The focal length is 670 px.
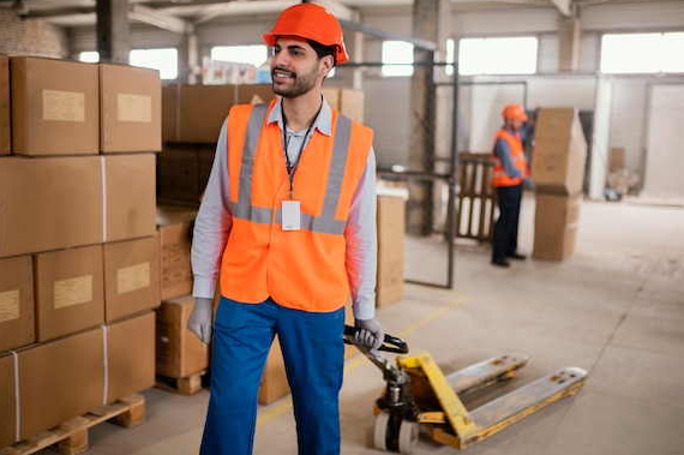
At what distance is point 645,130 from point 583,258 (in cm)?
899

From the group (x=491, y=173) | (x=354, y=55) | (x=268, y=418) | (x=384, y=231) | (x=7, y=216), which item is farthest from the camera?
(x=354, y=55)

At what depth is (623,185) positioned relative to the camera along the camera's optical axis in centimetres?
1627

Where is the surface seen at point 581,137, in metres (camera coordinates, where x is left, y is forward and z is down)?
(-3.17, 8.88, -1.19)

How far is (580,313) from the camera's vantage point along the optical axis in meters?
6.41

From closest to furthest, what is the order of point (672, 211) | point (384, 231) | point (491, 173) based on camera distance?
1. point (384, 231)
2. point (491, 173)
3. point (672, 211)

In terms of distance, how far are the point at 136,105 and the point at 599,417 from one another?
329cm

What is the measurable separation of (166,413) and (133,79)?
6.36ft

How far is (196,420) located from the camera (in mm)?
3933

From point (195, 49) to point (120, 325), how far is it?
20484 mm

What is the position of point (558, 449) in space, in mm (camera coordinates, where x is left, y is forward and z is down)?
(-1183, 3673, 1213)

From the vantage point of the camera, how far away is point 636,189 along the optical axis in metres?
16.4

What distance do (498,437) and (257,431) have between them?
137cm

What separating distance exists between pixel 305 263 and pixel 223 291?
1.11ft

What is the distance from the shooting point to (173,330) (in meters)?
4.15

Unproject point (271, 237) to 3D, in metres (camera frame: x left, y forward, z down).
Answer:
(0.26, 2.50, 0.04)

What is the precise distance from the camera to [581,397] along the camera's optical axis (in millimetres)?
4402

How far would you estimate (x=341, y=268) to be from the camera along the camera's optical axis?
2652 millimetres

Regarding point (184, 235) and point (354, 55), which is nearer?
point (184, 235)

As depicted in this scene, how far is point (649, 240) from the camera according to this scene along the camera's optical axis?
1056 centimetres

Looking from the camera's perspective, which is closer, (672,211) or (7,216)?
(7,216)

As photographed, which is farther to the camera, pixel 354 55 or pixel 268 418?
pixel 354 55

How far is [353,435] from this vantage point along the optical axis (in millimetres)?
3831
